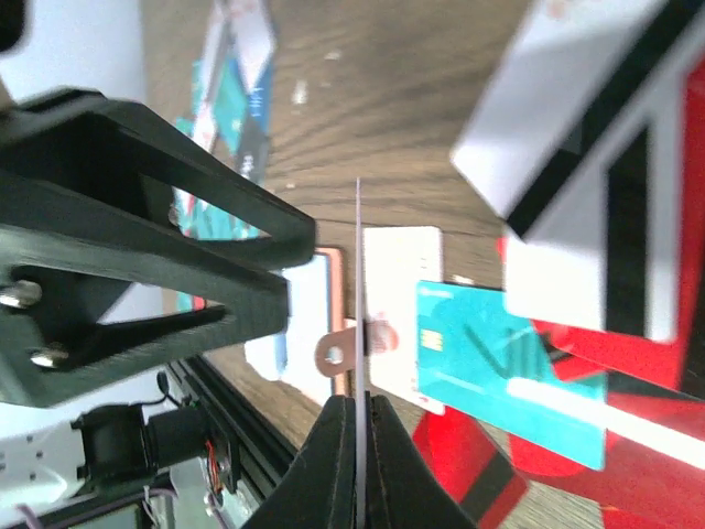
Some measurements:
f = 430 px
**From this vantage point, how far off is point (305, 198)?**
28.0cm

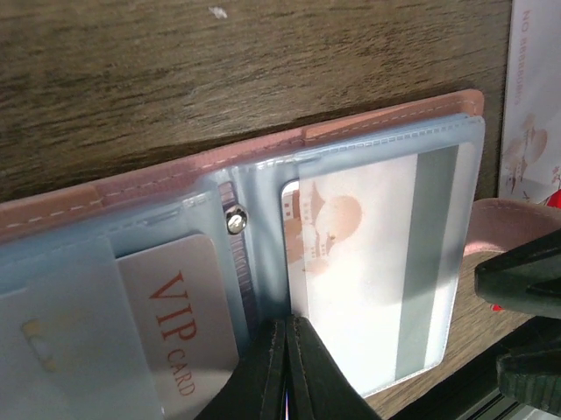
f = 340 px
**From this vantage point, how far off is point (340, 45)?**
7.4cm

